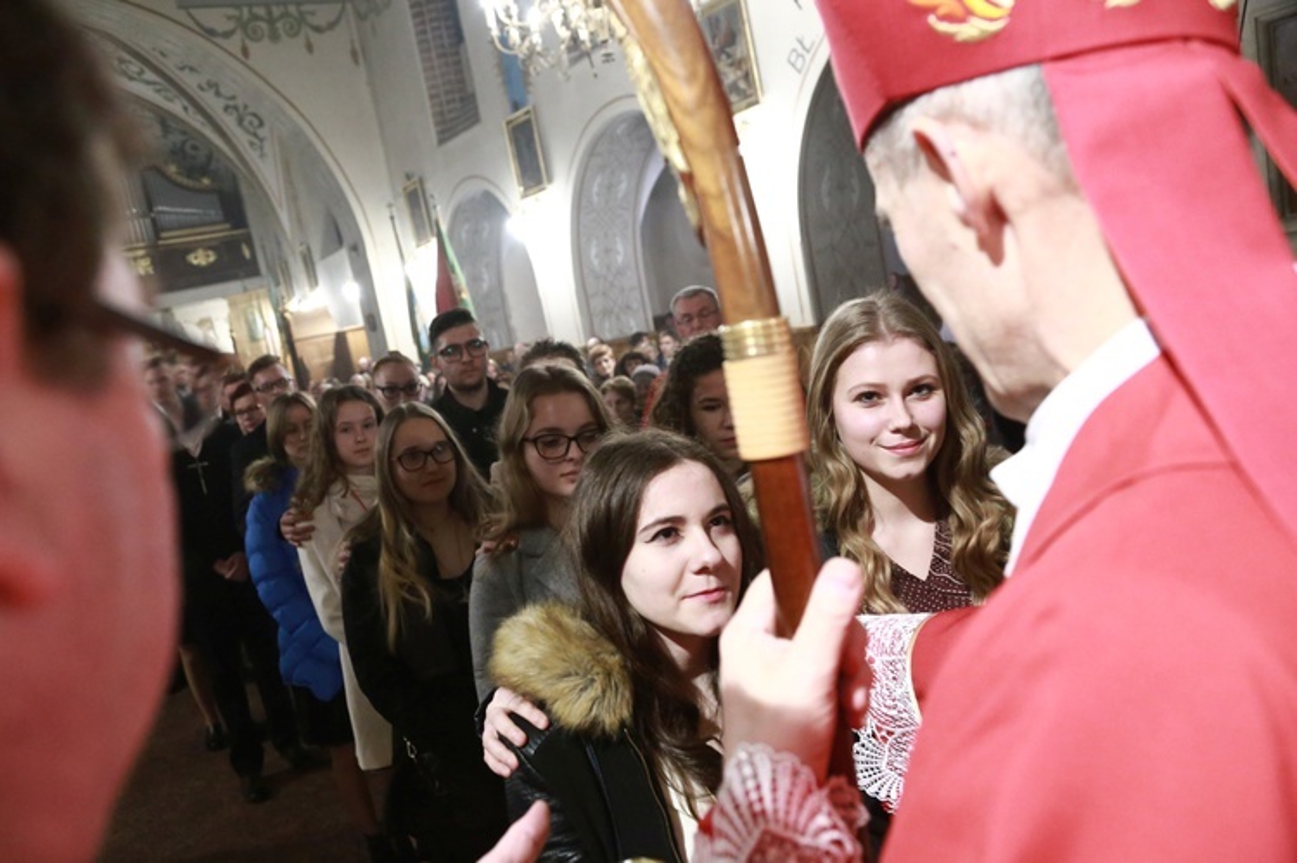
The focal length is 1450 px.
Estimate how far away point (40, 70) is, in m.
0.950
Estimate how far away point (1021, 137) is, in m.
1.230
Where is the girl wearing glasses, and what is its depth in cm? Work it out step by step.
Location: (531, 514)
Edges: (486, 760), (559, 369)
Apparent size = sqrt((559 - 486)^2 + (760 - 369)^2) = 398 px
Physical size ≈ 67.6 cm
Distance = focal length * physical size / apparent size = 1450 * 67.6 / 398 = 246.3 cm
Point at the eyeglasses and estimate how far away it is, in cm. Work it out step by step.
Location: (564, 443)
Edges: (523, 441), (602, 438)
Apparent size = sqrt((602 - 523)^2 + (441 - 438)^2) = 79 px
Physical size ≈ 13.5 cm
Distance = focal length * physical size / apparent size = 1450 * 13.5 / 79 = 247.8 cm
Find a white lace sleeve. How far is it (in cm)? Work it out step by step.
Location: (888, 708)
Edges: (882, 806), (894, 614)
Apparent size = sqrt((894 - 882)^2 + (806 - 614)^2) = 192 px
Physical size ≈ 21.4 cm
Distance = focal length * physical size / apparent size = 1450 * 21.4 / 192 = 161.6 cm
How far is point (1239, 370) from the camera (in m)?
1.177
